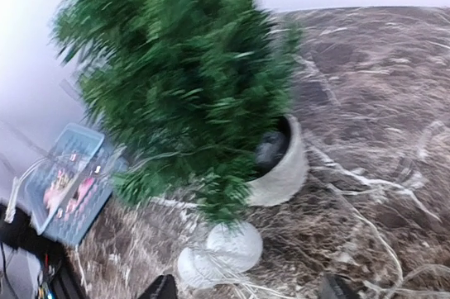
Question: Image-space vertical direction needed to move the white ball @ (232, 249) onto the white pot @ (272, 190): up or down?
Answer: up

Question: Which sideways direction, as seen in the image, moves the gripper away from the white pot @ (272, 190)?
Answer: left

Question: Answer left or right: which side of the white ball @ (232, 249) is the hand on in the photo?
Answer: right

